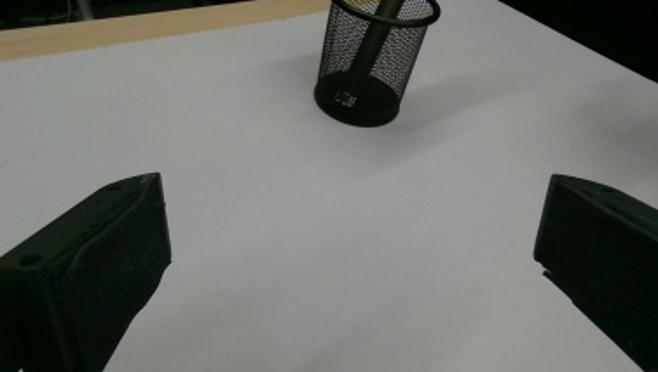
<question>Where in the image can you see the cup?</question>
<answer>(377,58)</answer>
